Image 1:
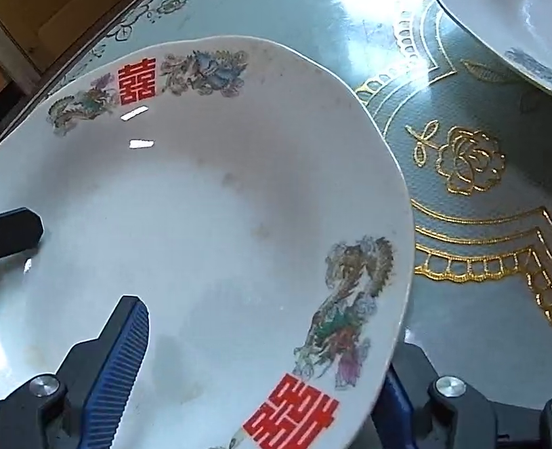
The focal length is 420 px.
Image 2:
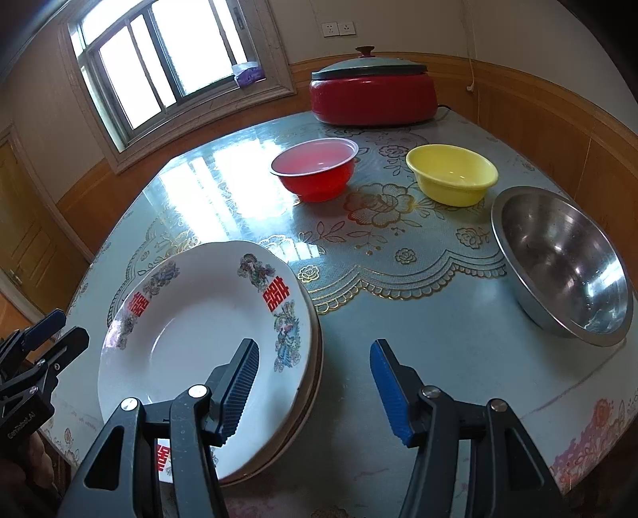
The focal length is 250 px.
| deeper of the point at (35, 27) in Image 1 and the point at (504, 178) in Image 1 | the point at (35, 27) in Image 1 |
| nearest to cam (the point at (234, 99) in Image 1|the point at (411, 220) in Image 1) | the point at (411, 220) in Image 1 |
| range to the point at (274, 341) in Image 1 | 12.2 centimeters |
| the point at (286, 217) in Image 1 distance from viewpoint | 13.9 centimeters |
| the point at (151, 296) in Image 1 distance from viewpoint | 14.8 centimeters |
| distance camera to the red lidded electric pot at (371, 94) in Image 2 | 39.3 centimeters |
